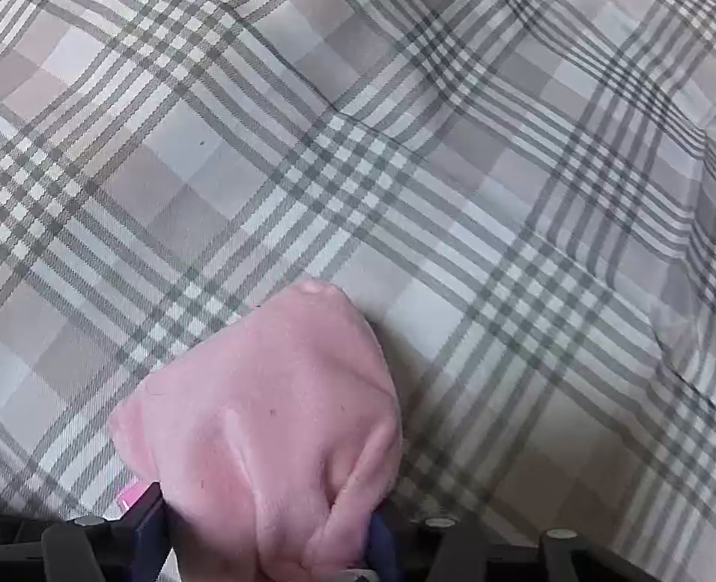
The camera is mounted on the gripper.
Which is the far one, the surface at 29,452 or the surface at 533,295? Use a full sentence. Comparing the surface at 29,452 with the surface at 533,295, the object at greater depth is the surface at 533,295.
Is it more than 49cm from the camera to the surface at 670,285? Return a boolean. False
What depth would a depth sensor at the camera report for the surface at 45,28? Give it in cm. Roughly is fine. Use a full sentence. Looking through the camera, the surface at 45,28 is about 21cm away.
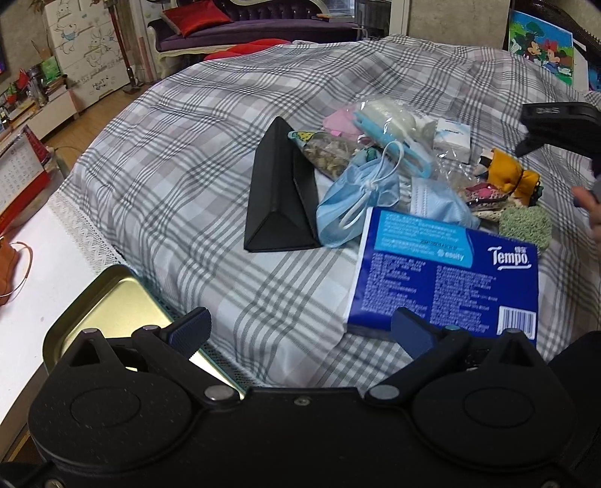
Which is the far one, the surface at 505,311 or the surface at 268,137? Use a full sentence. Comparing the surface at 505,311 with the surface at 268,137, the object at greater depth is the surface at 268,137.
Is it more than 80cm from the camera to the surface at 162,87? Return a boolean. False
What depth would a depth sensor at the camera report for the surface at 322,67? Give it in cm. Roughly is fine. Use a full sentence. Looking through the camera, the surface at 322,67 is about 47cm away.
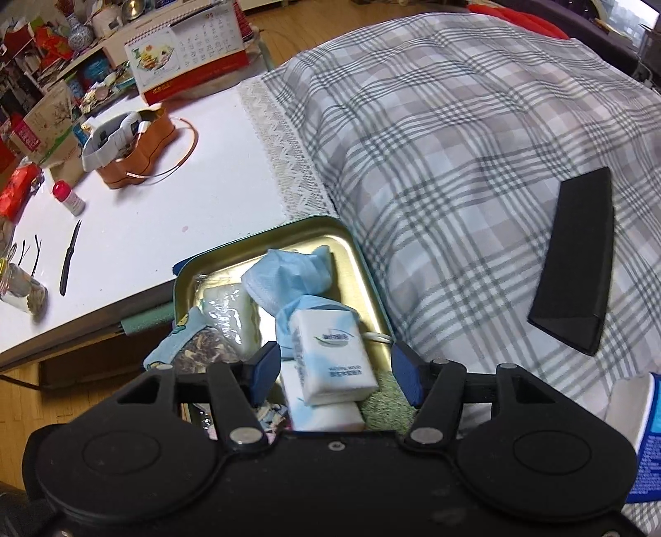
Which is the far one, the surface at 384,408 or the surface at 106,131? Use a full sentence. Comparing the surface at 384,408 with the surface at 106,131, the object at greater depth is the surface at 106,131.
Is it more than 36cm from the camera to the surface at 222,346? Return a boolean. False
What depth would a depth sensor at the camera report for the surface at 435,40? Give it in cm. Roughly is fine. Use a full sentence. Looking through the camera, the surface at 435,40 is about 38cm away.
